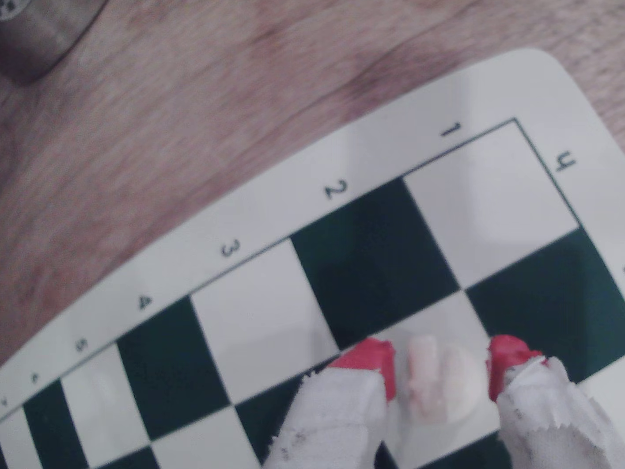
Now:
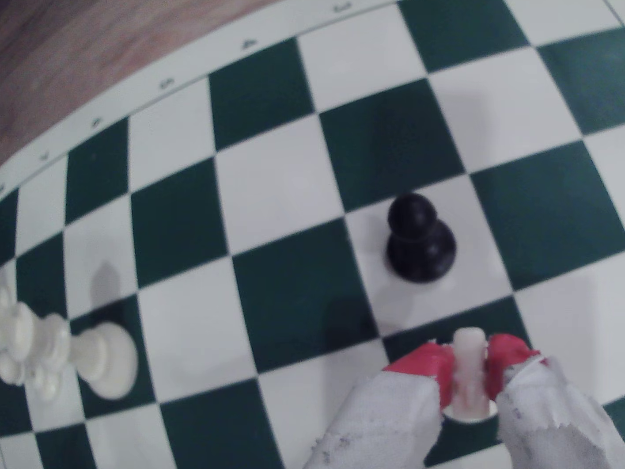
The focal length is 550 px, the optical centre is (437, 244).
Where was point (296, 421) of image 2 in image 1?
out of view
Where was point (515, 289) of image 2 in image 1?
out of view
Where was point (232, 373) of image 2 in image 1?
out of view
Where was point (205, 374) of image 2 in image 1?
out of view
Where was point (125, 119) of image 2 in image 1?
[59, 382]
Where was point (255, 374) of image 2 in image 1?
out of view
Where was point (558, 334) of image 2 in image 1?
out of view
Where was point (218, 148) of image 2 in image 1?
[152, 437]
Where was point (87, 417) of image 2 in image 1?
out of view
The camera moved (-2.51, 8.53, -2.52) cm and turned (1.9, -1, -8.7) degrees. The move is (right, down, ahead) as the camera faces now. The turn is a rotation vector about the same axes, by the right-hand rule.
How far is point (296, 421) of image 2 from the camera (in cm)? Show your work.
Same point in image 1: out of view, so can't triangulate
Depth: about 13.8 cm
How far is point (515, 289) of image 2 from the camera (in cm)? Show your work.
Same point in image 1: out of view, so can't triangulate
Depth: about 14.7 cm
